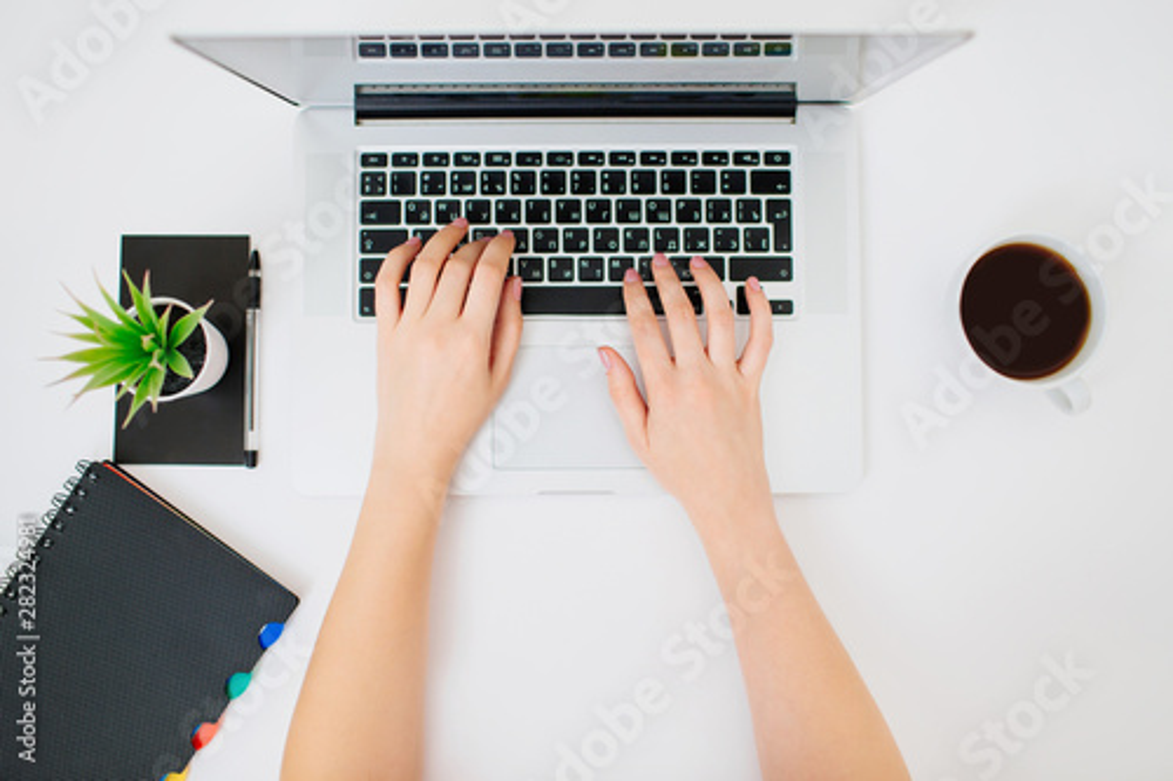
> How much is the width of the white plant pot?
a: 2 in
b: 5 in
a
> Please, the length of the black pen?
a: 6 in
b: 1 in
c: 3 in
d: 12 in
a
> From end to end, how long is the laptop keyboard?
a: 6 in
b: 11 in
b
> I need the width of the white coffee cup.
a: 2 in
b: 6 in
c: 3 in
c
